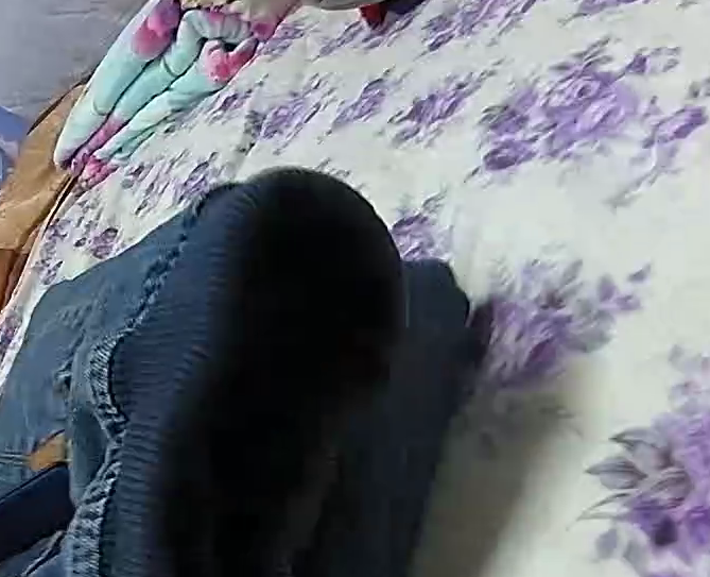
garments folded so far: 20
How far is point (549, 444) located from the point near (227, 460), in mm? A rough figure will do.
around 66mm
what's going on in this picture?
some dark blue denim-like clothing is lying on a white sheet with purple flowers, with a fuzzy mint and pink blanket near the top left.
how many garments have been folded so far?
20 garments have been folded so far.
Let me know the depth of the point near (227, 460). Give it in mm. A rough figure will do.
around 105mm
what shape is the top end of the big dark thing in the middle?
it's rounded, like a smooth curve.
